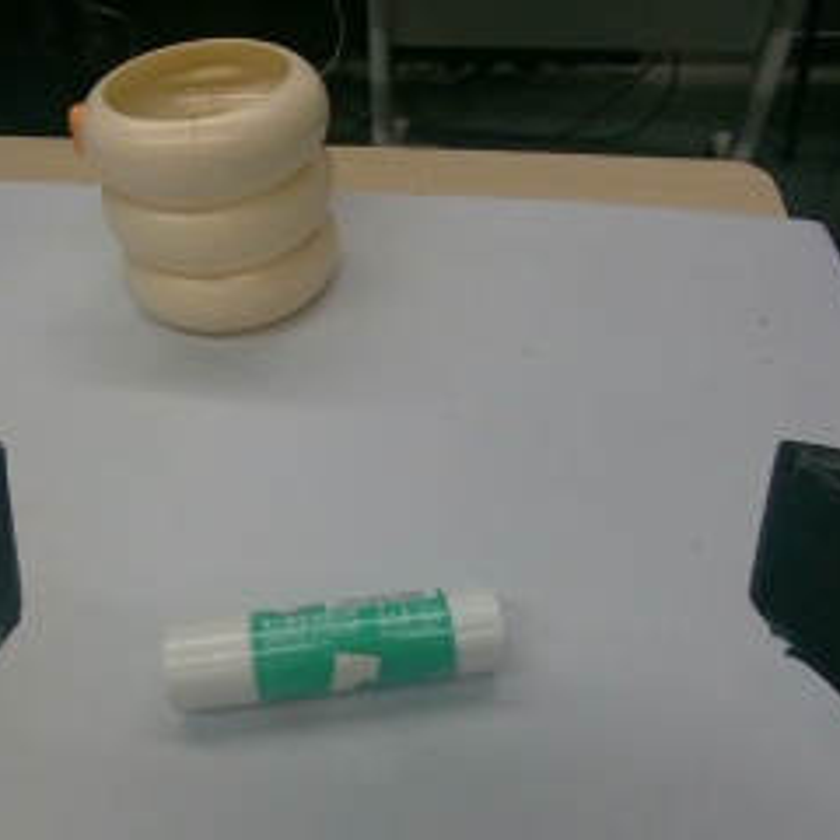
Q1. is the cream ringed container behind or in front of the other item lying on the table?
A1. the cream container is behind the green and white glue stick.

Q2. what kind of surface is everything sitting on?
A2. a wooden-edged table covered with a plain pale grey-blue sheet.

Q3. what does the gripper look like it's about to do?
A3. it looks like it's about to pick up the glue stick, maybe to put it in the cream holder.

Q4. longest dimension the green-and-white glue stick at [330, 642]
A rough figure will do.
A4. 0.10 meters

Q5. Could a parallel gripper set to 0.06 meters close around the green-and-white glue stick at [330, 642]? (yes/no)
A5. yes

